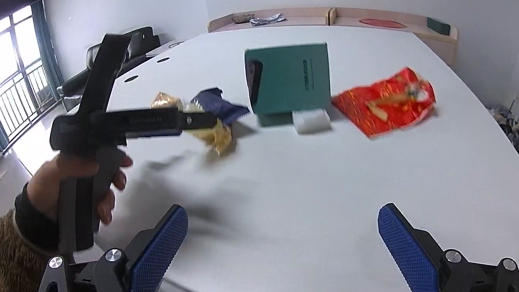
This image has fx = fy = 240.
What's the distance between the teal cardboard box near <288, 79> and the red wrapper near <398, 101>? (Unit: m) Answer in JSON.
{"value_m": 0.20}
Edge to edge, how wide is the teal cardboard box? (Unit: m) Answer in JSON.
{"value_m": 0.12}
